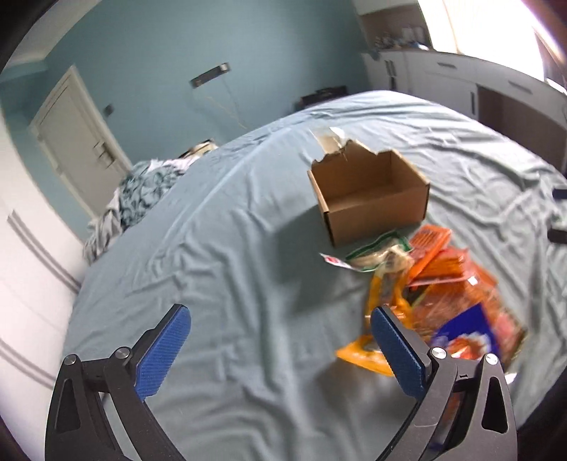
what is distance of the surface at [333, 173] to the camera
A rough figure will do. Close to 40 centimeters.
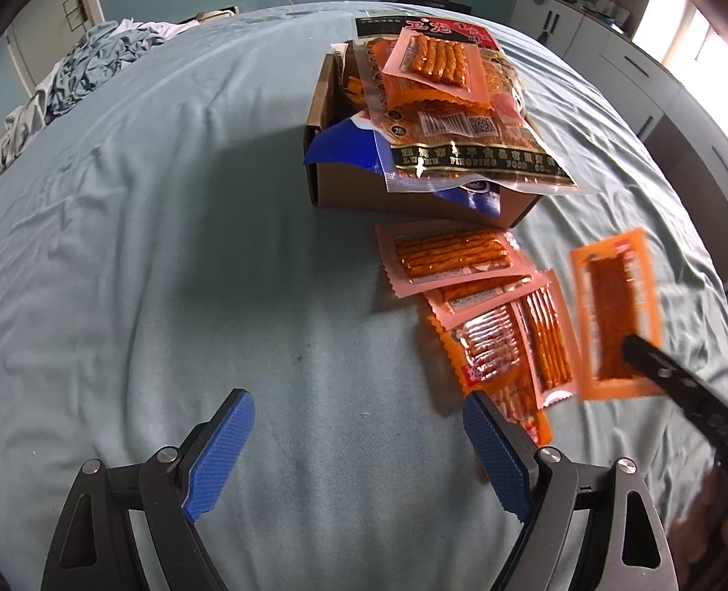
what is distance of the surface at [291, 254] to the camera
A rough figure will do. Close to 21 centimeters.
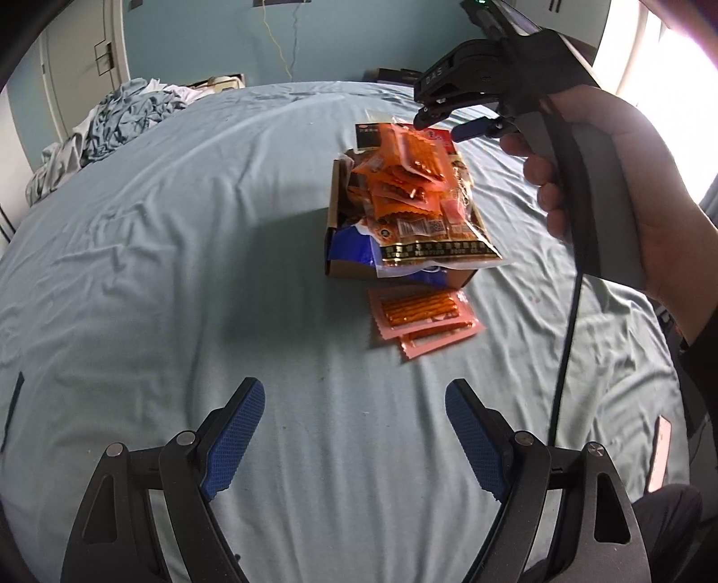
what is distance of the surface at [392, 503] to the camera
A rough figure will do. Close to 20 centimeters.
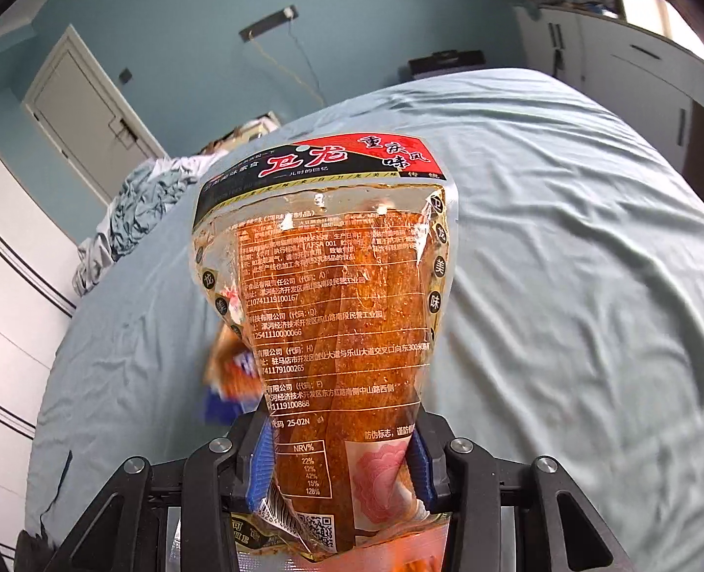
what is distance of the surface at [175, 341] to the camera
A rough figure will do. Close to 42 centimeters.
